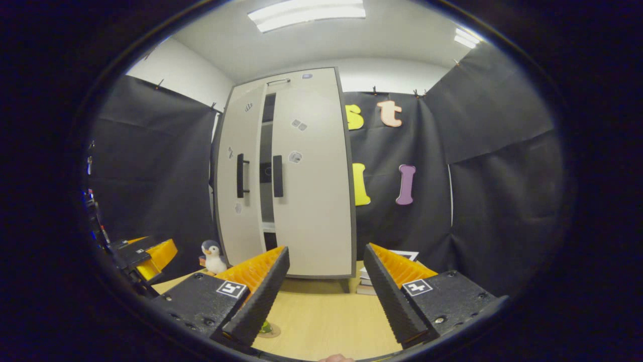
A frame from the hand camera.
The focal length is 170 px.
> Find the distance between the surface at 341,97 and the camera. Roughly is fine. Don't use digits.
fifty-one centimetres
> Find the distance between the surface at 403,212 and the camera. Roughly is fine. Don't use digits.
ninety-six centimetres
> Find the distance between the surface at 363,104 and the camera. Roughly is fine. Don't use digits.
one hundred five centimetres
> Find the distance between the surface at 200,194 and the camera. Roughly is fine. Don't use digits.
seventy-seven centimetres
> Find the distance between the surface at 275,177 and the camera. Roughly is fine. Don't use digits.
forty-seven centimetres
> Find the distance between the surface at 449,183 and the camera. Roughly is fine. Don't use digits.
eighty-six centimetres
